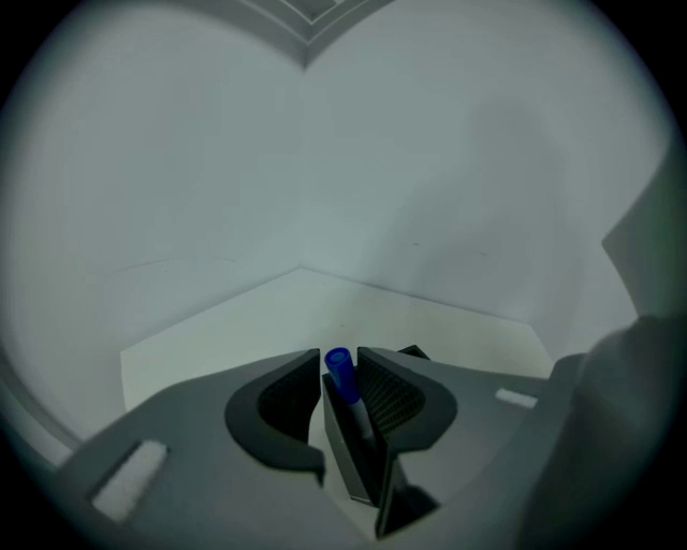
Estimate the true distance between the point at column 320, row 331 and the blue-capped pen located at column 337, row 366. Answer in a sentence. The vector from the point at column 320, row 331 to the blue-capped pen located at column 337, row 366 has a length of 22cm.
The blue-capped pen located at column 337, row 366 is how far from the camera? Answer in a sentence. The photo places the blue-capped pen located at column 337, row 366 at a depth of 9cm.
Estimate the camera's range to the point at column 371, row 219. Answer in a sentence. The point at column 371, row 219 sits 45cm from the camera.
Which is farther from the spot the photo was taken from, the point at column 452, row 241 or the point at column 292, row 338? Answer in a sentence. Between the point at column 452, row 241 and the point at column 292, row 338, the more distant from the lens is the point at column 452, row 241.
